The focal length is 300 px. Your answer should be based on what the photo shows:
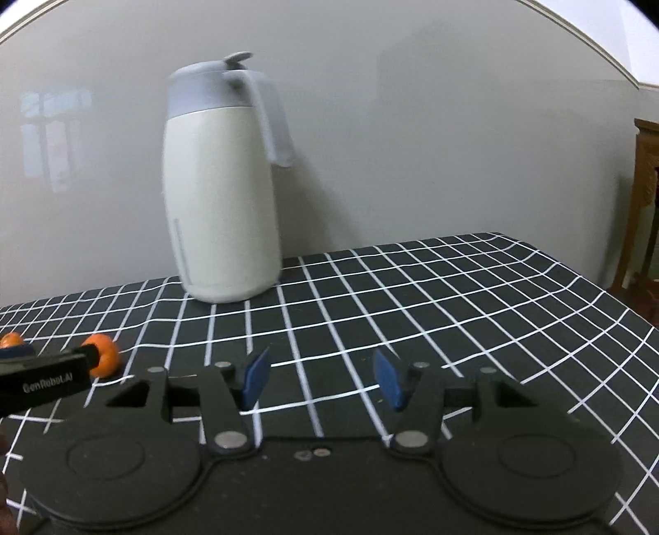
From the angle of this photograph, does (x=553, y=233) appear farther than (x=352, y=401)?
Yes

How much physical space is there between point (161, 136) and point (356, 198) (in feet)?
0.99

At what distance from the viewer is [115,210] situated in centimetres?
37.6

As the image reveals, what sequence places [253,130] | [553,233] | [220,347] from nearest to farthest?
[220,347] → [253,130] → [553,233]

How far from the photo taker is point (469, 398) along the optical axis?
3.12 inches

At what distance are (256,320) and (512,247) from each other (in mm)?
409

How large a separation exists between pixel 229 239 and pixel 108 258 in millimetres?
263

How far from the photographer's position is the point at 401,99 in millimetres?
403

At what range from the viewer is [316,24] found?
1.093 feet

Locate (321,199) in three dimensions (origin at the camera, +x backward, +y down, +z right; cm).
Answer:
(-44.0, -11.6, -0.2)

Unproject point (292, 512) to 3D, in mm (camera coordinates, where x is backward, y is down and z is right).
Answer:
(-38, 37, -5)

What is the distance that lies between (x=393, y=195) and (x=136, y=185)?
391mm

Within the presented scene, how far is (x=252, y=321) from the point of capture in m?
0.30

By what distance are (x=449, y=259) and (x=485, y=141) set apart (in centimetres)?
25.0

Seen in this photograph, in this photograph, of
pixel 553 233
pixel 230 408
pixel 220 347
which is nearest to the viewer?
pixel 230 408

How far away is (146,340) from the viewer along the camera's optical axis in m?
0.26

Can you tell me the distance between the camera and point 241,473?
0.05 m

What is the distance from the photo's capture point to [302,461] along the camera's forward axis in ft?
0.17

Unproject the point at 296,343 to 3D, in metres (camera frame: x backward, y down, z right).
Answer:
(-0.265, 0.056, -0.023)

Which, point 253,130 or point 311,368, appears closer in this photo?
point 311,368

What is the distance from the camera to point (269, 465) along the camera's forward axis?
0.05 metres

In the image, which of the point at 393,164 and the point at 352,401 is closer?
the point at 352,401

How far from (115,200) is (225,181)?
0.770 ft
